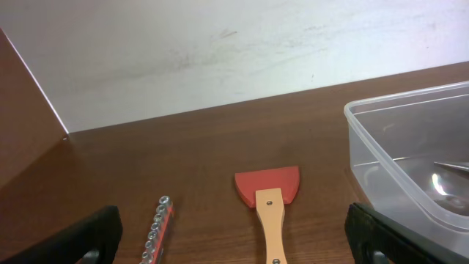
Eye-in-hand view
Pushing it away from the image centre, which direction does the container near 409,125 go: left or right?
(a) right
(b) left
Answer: (a) right
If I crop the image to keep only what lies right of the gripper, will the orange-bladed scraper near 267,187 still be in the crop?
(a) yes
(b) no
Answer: (a) yes
